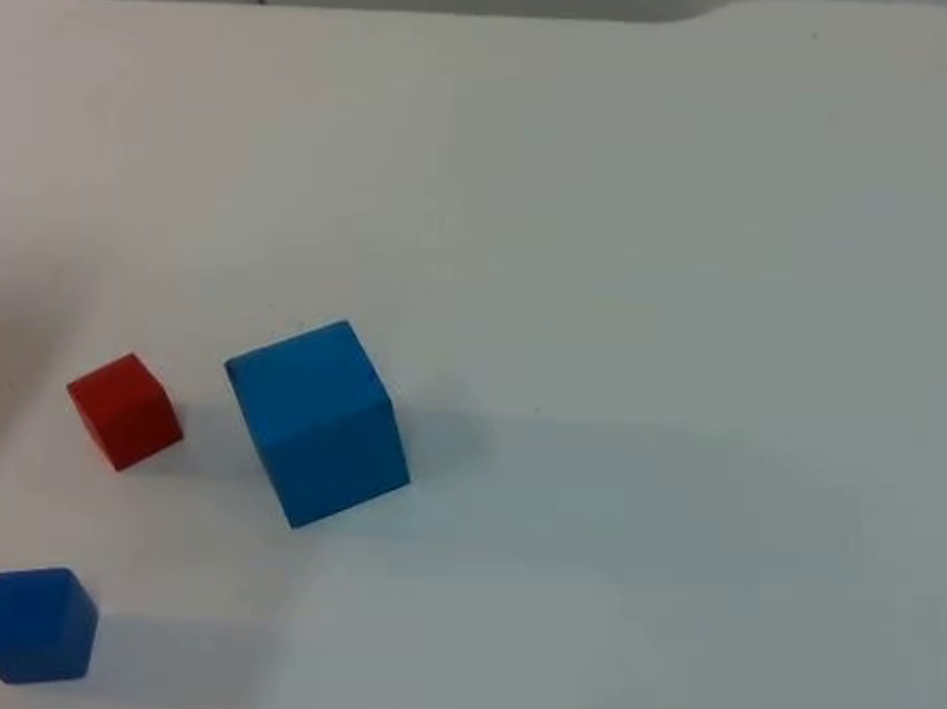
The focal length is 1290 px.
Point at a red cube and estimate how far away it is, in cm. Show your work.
Position in the image: (126, 410)
Edge pixels: (104, 365), (149, 456)
Apparent span = sqrt((149 - 104)^2 + (456 - 365)^2) = 102 px
True span: about 3.9 cm
Depth = focal length * true span / apparent span = 1290 * 3.9 / 102 = 49.3 cm
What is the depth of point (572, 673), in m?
0.447
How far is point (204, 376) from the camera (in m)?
0.547
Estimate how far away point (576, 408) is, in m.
0.528
